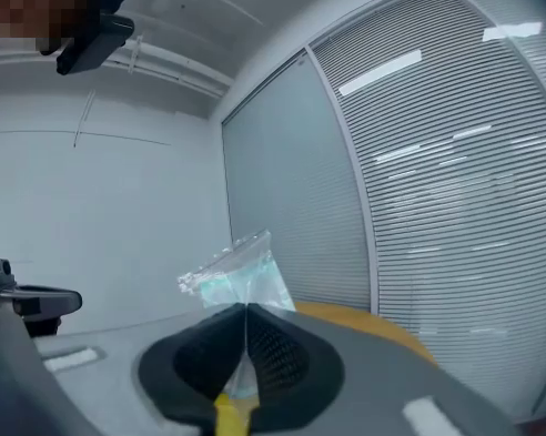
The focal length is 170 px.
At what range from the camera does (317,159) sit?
0.85m

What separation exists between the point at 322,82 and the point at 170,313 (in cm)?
186.8

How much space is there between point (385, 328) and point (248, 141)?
1344mm

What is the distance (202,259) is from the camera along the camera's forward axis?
130.4cm

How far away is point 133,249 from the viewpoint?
0.95 meters

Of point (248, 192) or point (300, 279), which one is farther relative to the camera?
point (248, 192)

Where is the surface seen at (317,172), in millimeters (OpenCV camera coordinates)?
(234, -234, 852)

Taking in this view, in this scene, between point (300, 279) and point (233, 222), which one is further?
point (233, 222)

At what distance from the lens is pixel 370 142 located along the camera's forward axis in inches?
26.32

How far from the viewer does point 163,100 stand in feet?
4.08

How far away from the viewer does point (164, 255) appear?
3.613ft

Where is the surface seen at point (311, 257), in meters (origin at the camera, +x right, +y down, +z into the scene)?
(0.207, 0.212, 0.885)

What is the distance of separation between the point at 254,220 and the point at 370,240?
0.74m

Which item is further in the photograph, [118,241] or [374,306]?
[118,241]

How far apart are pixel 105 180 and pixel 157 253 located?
2.267 ft

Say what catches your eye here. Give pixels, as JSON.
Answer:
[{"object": "small clear plastic package", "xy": [231, 270]}]

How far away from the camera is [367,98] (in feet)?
2.12

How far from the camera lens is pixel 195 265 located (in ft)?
4.12
